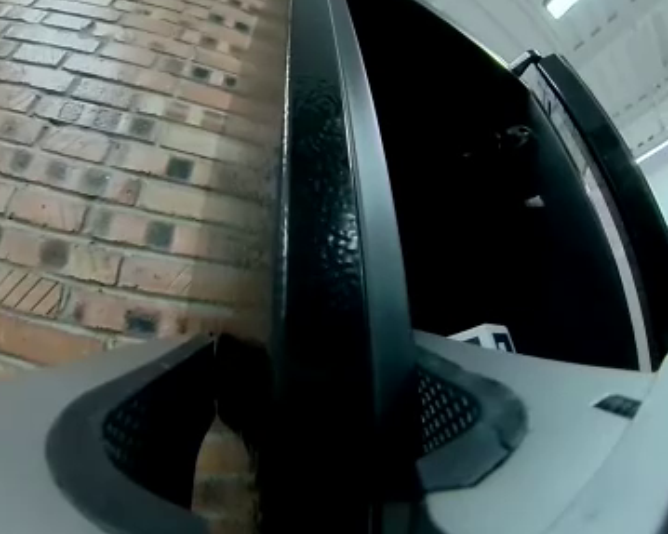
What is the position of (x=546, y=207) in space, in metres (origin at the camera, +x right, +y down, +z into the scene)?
(0.255, -0.056, 0.296)

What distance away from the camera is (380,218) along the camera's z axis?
8.9cm

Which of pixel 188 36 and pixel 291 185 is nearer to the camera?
pixel 291 185

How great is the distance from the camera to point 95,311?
0.299 metres

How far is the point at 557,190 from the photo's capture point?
0.936ft

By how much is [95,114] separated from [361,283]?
0.524 metres

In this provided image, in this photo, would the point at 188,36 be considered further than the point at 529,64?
Yes

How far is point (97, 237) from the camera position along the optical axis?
1.019ft

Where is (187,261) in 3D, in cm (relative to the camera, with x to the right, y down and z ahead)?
(-20.9, 0.0, 37.5)

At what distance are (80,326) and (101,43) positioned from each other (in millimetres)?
535

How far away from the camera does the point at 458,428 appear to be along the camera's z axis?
0.071 meters

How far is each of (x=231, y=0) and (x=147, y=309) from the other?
0.819 m

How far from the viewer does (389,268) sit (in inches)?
3.40

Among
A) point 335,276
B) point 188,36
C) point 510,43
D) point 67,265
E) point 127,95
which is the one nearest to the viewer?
point 335,276

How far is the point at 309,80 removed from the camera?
8.8cm

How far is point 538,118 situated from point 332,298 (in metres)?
0.392

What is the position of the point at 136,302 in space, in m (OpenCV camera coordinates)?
(-0.258, 0.060, 0.331)

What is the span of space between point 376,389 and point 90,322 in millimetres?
387

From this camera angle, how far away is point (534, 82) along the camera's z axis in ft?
0.989

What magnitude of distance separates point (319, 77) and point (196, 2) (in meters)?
0.774

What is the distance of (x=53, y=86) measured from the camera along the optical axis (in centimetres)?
27.3

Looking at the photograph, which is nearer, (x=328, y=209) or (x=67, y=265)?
(x=328, y=209)

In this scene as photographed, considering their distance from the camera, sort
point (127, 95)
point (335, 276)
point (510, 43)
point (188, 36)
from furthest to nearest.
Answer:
1. point (510, 43)
2. point (188, 36)
3. point (127, 95)
4. point (335, 276)
